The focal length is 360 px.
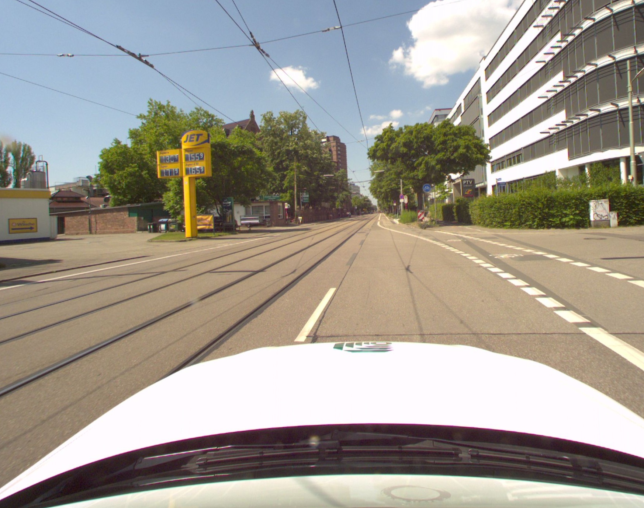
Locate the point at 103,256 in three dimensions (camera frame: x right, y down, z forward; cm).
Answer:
(-1043, 3, 1868)

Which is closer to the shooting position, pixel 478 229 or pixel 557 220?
pixel 557 220

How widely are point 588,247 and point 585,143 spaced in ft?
60.0

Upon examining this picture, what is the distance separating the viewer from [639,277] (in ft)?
20.4

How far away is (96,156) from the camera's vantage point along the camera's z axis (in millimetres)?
47377

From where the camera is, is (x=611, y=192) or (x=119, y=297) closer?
(x=119, y=297)

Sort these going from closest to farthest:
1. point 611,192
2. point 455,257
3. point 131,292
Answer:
1. point 131,292
2. point 455,257
3. point 611,192

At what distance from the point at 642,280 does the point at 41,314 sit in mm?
10594

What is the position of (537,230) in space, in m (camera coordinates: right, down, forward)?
(11.11, -1.16, 17.34)

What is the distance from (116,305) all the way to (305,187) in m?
57.3

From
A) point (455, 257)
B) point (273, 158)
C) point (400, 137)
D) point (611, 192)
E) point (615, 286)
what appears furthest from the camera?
point (273, 158)

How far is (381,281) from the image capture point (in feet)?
24.5

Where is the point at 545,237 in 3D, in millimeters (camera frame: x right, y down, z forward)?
(9300, -635, 14003)

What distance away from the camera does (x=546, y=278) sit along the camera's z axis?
678 centimetres

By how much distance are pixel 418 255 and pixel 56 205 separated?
208 feet

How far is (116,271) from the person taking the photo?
12.7m

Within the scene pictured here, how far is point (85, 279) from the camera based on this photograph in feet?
36.5

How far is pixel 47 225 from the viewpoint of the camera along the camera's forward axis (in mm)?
34044

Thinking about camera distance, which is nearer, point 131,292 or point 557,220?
point 131,292

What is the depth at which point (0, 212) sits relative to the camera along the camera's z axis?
1238 inches

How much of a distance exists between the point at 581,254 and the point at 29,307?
12.8 metres

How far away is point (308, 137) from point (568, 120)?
50.8 meters

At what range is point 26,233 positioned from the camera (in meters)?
32.9
